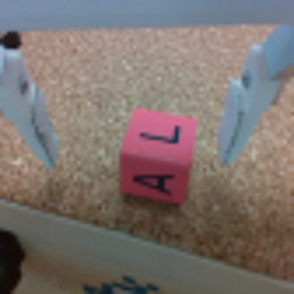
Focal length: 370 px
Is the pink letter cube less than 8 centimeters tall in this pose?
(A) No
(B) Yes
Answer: (B) Yes
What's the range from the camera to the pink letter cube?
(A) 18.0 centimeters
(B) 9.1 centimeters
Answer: (A) 18.0 centimeters
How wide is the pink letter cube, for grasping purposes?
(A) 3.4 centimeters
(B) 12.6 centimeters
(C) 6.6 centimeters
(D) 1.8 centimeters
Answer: (A) 3.4 centimeters
